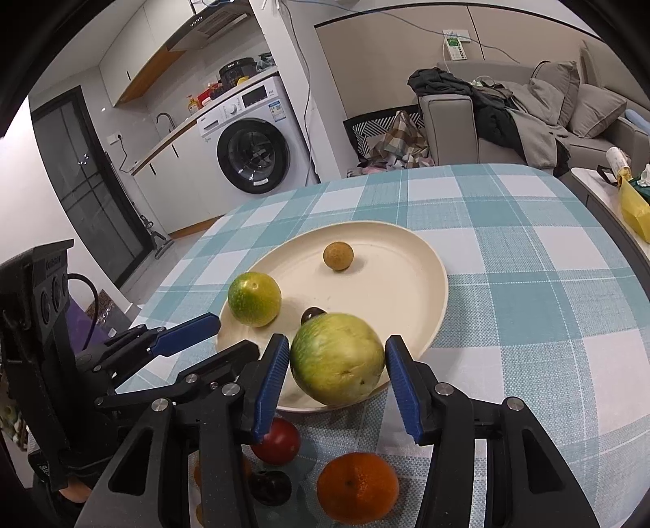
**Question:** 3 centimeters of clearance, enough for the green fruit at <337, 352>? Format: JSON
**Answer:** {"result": false}

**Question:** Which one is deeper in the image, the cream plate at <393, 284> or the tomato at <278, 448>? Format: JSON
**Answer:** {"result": "cream plate"}

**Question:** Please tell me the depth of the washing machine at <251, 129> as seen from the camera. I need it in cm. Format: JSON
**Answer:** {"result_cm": 111.7}

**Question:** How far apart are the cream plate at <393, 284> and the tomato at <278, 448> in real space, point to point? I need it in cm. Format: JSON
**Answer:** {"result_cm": 15.5}

